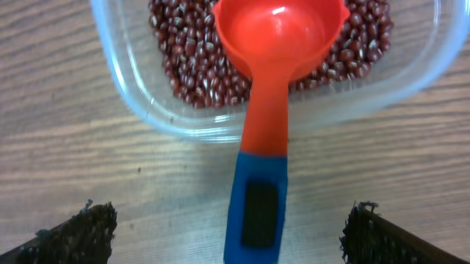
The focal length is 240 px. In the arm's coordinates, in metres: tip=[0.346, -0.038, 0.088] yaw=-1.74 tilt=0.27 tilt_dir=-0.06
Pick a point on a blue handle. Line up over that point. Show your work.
Blue handle: pixel (253, 235)
Going straight down, the gripper lands at: (232, 217)
Error right in the picture ~ 0.008 m
Error up in the picture ~ -0.007 m
Picture right, in the arm's axes = (cos(yaw), sin(yaw)) = (cos(-1.74), sin(-1.74)) = (-0.168, -0.986)
Picture up, in the arm's axes = (-sin(yaw), cos(yaw)) = (0.986, -0.168)
Move = error right * picture right + error up * picture up = 0.008 * (-0.168, -0.986) + (-0.007) * (0.986, -0.168) = (-0.008, -0.007) m
Goal = tip + move = (0.346, -0.038) + (-0.008, -0.007) = (0.338, -0.045) m
Length of the move = sqrt((-0.008)**2 + (-0.007)**2) = 0.011 m
Lined up to begin with (within 0.02 m)? 0.011 < 0.02, so yes
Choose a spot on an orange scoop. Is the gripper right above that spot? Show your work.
Orange scoop: pixel (277, 33)
Going straight down, the gripper lands at: (232, 217)
Error right in the picture ~ 0.024 m
Error up in the picture ~ 0.085 m
Picture right, in the arm's axes = (cos(yaw), sin(yaw)) = (cos(-1.74), sin(-1.74)) = (-0.168, -0.986)
Picture up, in the arm's axes = (-sin(yaw), cos(yaw)) = (0.986, -0.168)
Move = error right * picture right + error up * picture up = 0.024 * (-0.168, -0.986) + 0.085 * (0.986, -0.168) = (0.080, -0.038) m
Goal = tip + move = (0.346, -0.038) + (0.080, -0.038) = (0.426, -0.076) m
Length of the move = sqrt(0.080**2 + (-0.038)**2) = 0.089 m
Lined up (within 0.02 m)? 0.089 >= 0.02, so no
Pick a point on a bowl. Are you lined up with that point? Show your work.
Bowl: pixel (431, 20)
Going straight down, the gripper lands at: (232, 217)
Error right in the picture ~ 0.136 m
Error up in the picture ~ 0.100 m
Picture right, in the arm's axes = (cos(yaw), sin(yaw)) = (cos(-1.74), sin(-1.74)) = (-0.168, -0.986)
Picture up, in the arm's axes = (-sin(yaw), cos(yaw)) = (0.986, -0.168)
Move = error right * picture right + error up * picture up = 0.136 * (-0.168, -0.986) + 0.100 * (0.986, -0.168) = (0.076, -0.151) m
Goal = tip + move = (0.346, -0.038) + (0.076, -0.151) = (0.422, -0.189) m
Length of the move = sqrt(0.076**2 + (-0.151)**2) = 0.169 m
Lined up (within 0.02 m)? 0.169 >= 0.02, so no
